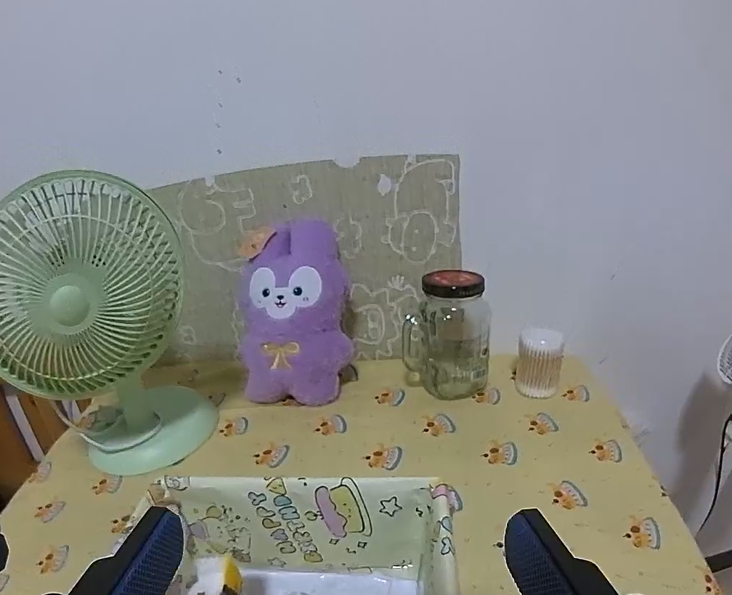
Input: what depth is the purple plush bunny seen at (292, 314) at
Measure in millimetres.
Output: Around 515 millimetres
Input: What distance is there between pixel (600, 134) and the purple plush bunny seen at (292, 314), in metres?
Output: Around 0.477 metres
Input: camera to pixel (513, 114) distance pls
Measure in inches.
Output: Around 20.8 inches
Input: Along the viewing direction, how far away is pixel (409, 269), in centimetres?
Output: Around 59.9 centimetres
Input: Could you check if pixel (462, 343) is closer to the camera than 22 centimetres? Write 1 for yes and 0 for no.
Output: 0
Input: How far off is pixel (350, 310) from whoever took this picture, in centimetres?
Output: Around 61.8 centimetres
